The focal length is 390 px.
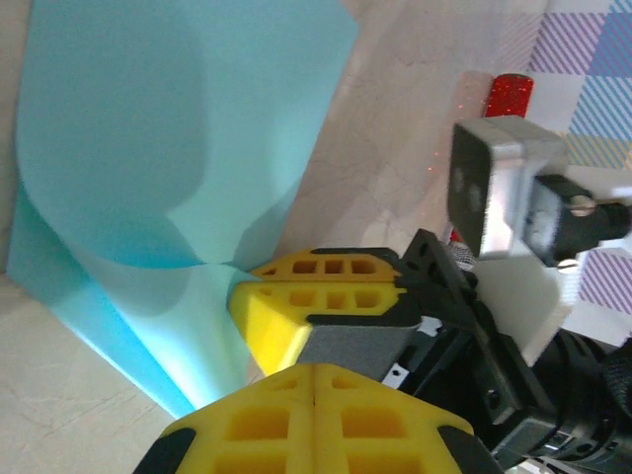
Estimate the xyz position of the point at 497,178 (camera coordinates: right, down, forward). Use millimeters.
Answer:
(56, -18, 117)

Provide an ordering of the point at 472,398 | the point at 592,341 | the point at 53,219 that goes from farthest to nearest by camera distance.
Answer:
the point at 592,341 → the point at 472,398 → the point at 53,219

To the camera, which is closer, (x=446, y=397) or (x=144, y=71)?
(x=144, y=71)

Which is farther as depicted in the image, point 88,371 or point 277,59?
point 277,59

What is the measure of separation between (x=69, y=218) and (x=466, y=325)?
5.00 inches

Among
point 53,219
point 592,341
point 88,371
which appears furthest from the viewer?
point 592,341

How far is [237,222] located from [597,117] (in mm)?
678

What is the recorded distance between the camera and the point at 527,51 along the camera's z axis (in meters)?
0.536

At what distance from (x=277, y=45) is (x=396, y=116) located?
0.120 meters

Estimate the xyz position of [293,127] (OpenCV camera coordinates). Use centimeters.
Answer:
(-0.7, -4.5, 15.9)

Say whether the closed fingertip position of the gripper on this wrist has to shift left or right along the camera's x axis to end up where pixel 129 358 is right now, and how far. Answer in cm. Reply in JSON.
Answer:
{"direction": "left", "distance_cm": 5.9}

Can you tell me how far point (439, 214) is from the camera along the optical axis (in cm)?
39.6

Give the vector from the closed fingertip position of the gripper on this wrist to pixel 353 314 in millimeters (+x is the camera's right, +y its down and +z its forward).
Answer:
(14, -9, 40)

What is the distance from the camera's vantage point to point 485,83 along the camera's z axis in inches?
15.64

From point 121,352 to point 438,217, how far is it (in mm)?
339

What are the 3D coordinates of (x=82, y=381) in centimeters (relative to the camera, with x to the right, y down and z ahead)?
(-6.7, 4.2, 11.3)

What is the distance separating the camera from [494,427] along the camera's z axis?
0.400 feet

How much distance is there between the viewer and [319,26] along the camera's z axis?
153 millimetres

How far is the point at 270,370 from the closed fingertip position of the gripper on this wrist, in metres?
0.052

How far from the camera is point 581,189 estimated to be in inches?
4.19

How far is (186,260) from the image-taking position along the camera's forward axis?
13.2 cm

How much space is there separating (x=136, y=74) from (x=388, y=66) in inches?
5.95

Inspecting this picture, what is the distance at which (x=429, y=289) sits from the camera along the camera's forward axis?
147 millimetres

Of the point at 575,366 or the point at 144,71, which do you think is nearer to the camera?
the point at 144,71

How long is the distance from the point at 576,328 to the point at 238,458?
2.502 ft

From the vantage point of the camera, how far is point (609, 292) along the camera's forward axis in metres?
0.617

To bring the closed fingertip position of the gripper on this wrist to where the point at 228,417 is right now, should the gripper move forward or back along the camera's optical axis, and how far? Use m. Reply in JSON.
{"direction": "back", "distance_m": 0.026}
